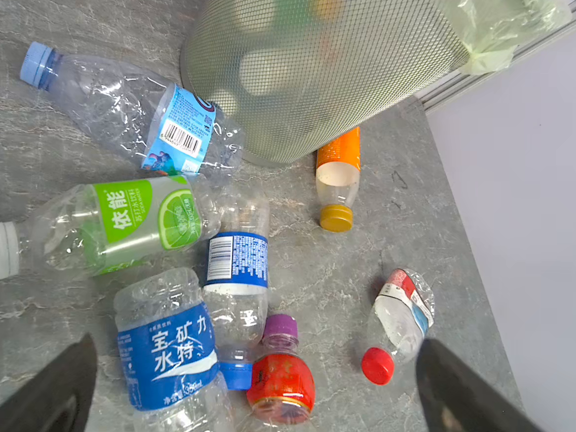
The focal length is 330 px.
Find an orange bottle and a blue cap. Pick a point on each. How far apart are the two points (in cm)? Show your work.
Orange bottle: pixel (338, 156), depth ~ 44.8 cm
Blue cap: pixel (39, 53), depth ~ 26.0 cm
Gap across the image ~ 29.2 cm
Depth gap = 44.8 - 26.0 = 18.8 cm
Distance = sqrt(gap across the image**2 + depth gap**2) = sqrt(29.2**2 + 18.8**2) = 34.7 cm
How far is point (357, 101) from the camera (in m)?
0.310
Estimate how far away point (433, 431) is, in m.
0.086
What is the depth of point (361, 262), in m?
0.470
